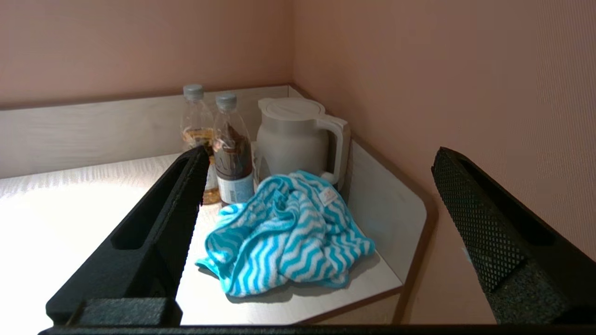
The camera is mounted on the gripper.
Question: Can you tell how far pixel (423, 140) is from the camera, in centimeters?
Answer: about 39.3 centimeters

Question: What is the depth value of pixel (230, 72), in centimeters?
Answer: about 74.7 centimeters

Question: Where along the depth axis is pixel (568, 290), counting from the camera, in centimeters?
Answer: about 6.3 centimeters

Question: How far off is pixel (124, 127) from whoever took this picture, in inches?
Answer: about 27.7 inches

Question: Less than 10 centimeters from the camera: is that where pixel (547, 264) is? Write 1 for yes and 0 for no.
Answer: 1

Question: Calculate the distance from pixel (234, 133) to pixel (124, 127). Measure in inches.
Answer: about 14.6 inches

